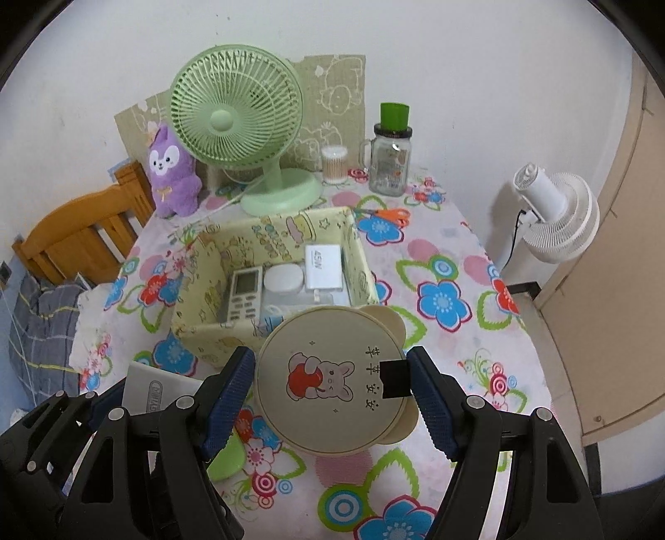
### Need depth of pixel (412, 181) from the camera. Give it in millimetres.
530 mm.

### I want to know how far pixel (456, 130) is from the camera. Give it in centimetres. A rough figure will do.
50 cm.

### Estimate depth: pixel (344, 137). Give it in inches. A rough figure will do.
20 in.

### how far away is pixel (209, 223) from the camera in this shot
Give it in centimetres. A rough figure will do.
47 cm.

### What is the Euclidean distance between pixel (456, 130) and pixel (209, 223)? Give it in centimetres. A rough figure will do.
63 cm.

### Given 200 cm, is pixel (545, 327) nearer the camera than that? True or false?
True.

